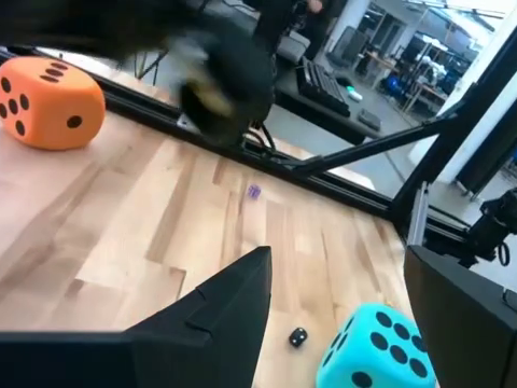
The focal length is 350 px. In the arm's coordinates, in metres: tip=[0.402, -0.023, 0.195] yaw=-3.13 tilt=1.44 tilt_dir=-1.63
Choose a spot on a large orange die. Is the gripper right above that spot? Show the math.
Large orange die: at (50, 102)
Spot straight below the gripper: below the picture
Gap right in the picture ≈ -0.250 m
Gap up in the picture ≈ 0.285 m
Picture right, in the arm's axes = (cos(yaw), sin(yaw)) = (cos(-3.13), sin(-3.13)) = (-1.000, -0.012)
Picture up, in the arm's axes = (-sin(yaw), cos(yaw)) = (0.012, -1.000)
Move = gap right × picture right + gap up × picture up = -0.250 × (-1.000, -0.012) + 0.285 × (0.012, -1.000) = (0.253, -0.282) m
New position = tip + move = (0.402, -0.023) + (0.253, -0.282) = (0.655, -0.305) m
Length of the move = √(0.253² + (-0.282)²) = 0.379 m
Lined up (within 0.02 m)? 0.379 ≥ 0.02, so no
